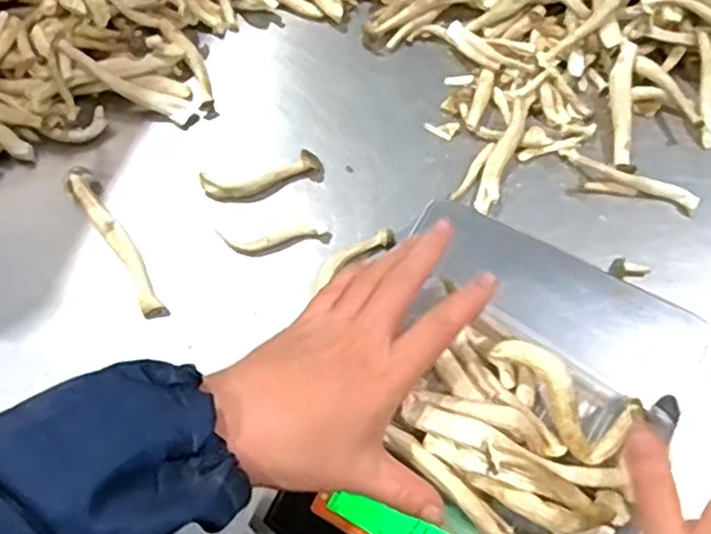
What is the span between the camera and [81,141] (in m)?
0.566

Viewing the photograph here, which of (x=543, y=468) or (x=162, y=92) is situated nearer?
(x=543, y=468)

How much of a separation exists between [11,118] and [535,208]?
405 mm

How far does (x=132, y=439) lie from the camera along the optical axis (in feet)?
0.931

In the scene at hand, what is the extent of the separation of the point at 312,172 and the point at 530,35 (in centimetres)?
21.3

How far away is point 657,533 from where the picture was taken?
0.300m

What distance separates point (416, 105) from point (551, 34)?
0.400 ft

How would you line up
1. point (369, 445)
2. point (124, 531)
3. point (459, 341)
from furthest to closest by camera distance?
point (459, 341) → point (369, 445) → point (124, 531)

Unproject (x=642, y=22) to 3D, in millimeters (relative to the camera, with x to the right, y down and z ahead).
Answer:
(223, -190, 575)

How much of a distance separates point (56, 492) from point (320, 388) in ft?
0.388

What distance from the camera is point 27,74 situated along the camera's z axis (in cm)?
56.6

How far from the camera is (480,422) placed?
0.375 m

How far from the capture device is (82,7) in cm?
56.4

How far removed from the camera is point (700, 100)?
0.568 meters

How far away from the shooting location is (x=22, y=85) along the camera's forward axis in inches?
21.86

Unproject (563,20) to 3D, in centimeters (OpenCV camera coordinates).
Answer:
(16.5, -19.6, 58.4)

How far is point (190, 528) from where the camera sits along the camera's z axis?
1.501 feet

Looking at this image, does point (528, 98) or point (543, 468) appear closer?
point (543, 468)

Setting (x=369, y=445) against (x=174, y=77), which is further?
(x=174, y=77)

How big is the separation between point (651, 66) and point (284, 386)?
42.2 cm

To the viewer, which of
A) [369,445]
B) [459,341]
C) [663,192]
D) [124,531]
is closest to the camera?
[124,531]

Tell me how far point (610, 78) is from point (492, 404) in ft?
1.057

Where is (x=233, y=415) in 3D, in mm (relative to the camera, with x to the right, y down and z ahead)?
(-53, 65, 315)
